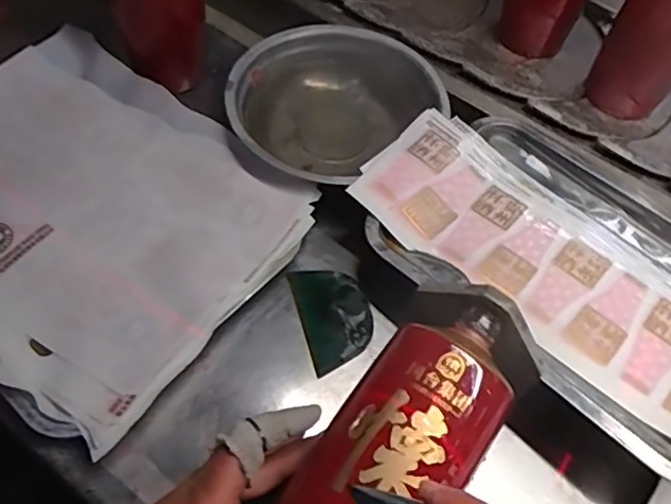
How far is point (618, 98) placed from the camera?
618 mm

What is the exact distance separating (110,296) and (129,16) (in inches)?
11.00

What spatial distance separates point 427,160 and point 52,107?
0.36 meters

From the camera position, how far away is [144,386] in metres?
0.43

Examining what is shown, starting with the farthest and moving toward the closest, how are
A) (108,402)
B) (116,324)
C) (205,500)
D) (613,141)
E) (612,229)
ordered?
(613,141) > (612,229) > (116,324) > (108,402) > (205,500)

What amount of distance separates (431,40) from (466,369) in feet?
1.47

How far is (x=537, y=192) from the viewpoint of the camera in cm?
53.8

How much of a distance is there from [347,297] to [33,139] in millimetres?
335

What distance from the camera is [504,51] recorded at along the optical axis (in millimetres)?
681

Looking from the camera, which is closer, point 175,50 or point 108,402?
point 108,402

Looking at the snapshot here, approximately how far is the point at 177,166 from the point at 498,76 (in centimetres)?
34.8

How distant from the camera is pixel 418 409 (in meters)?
0.33

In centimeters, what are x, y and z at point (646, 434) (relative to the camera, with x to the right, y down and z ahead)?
(21.5, 12.6, 42.0)

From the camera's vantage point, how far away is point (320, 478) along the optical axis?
1.084ft

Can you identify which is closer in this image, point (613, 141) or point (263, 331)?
point (263, 331)

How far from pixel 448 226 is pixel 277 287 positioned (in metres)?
0.15

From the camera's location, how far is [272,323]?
19.55 inches

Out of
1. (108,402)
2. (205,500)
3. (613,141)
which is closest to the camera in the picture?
(205,500)

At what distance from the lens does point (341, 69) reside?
0.64 m

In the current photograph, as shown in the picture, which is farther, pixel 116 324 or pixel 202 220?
pixel 202 220

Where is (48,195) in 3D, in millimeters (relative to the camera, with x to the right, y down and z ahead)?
(-258, -50, 543)

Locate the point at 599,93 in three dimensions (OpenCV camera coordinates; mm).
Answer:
(273, -163, 631)

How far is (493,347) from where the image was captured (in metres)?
0.39
